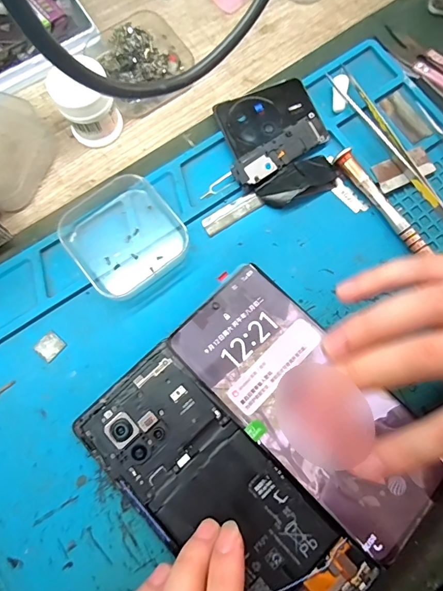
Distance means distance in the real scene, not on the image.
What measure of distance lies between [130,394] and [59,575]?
9.9 cm

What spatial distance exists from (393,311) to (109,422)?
0.516 feet

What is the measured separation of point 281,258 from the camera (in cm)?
24.3

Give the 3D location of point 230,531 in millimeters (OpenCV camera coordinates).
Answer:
(4, 113, 188)

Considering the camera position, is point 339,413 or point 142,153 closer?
point 339,413

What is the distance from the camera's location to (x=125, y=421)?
215 mm

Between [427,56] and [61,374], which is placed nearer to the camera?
[61,374]

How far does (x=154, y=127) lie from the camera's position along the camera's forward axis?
270mm

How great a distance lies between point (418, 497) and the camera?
206mm

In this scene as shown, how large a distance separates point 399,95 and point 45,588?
365mm

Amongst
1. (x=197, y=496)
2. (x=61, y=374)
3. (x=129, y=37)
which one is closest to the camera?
(x=197, y=496)

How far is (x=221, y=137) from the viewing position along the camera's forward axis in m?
0.258

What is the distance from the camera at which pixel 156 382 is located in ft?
0.719

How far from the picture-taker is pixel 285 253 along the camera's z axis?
244 millimetres

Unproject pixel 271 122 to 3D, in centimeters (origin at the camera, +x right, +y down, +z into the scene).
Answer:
(3.3, -11.3, 25.6)

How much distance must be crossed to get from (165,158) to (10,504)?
22.2 cm

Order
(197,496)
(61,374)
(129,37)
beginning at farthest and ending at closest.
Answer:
(129,37) → (61,374) → (197,496)

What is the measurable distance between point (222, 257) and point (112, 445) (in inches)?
4.90

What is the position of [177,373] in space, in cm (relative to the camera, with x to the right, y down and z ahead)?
(-2.5, 4.4, 22.1)

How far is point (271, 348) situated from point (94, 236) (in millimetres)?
127

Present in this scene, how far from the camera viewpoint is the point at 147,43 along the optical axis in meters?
0.267

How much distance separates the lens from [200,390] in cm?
21.8

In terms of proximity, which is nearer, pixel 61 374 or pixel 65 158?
pixel 61 374
